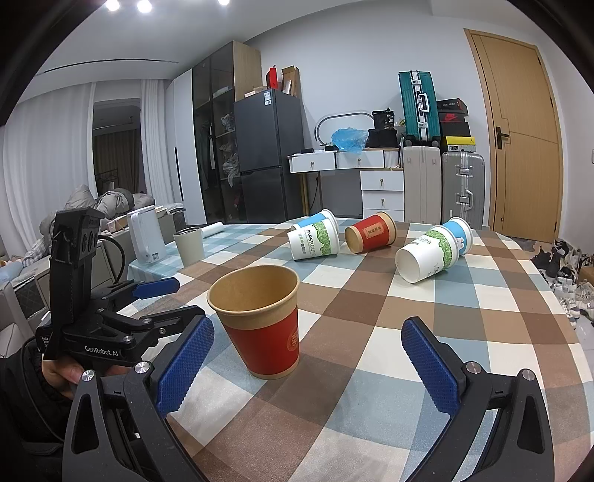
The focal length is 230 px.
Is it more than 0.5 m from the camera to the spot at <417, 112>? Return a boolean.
True
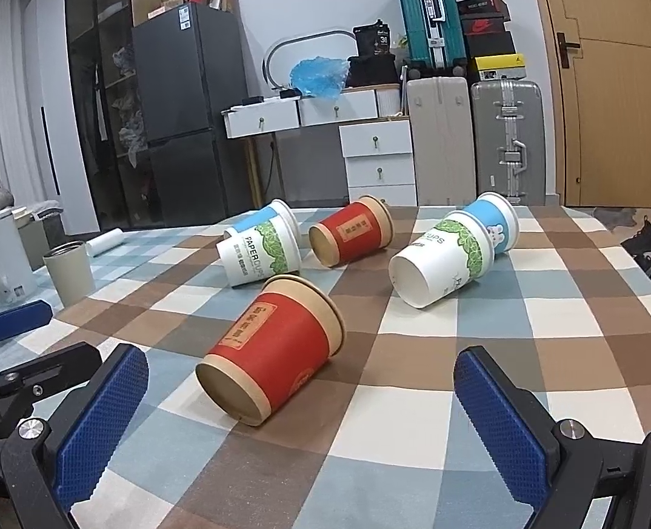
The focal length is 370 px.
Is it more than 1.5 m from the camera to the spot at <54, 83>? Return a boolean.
True
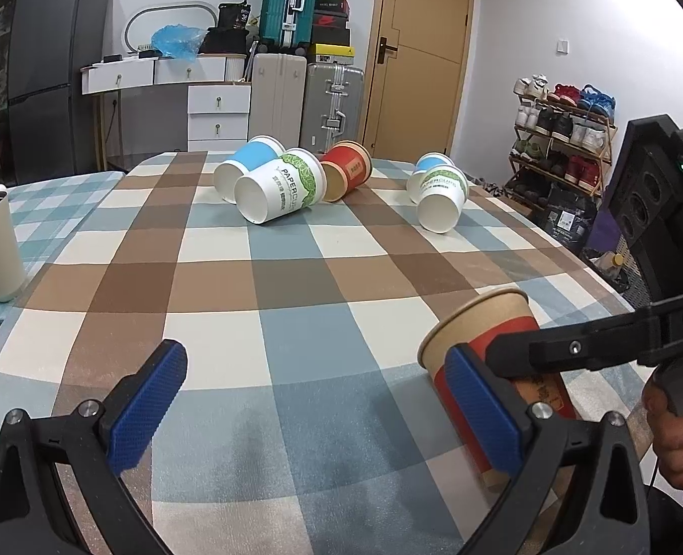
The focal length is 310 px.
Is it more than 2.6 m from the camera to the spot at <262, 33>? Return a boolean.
False
